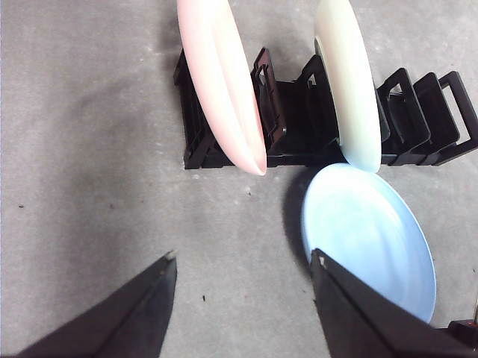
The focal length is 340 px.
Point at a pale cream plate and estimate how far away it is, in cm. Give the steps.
Pixel: (347, 83)
Endpoints: (331, 90), (372, 80)
Apparent span = √((372 − 331)² + (90 − 80)²) = 42 px
Physical span ≈ 3.9 cm
Depth = focal length × physical span ÷ apparent span = 340 × 3.9 ÷ 42 = 31.6 cm
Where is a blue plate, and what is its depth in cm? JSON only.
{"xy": [373, 232], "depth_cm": 42.9}
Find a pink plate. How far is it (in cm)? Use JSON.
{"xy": [220, 83], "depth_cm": 23.8}
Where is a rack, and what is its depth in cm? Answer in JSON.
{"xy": [299, 123], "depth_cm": 42.4}
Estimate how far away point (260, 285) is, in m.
0.351
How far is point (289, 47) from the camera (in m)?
0.497
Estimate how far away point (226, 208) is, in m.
0.368
